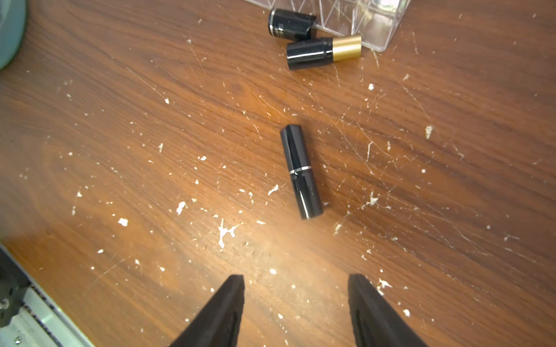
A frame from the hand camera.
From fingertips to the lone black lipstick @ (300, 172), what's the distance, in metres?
0.090

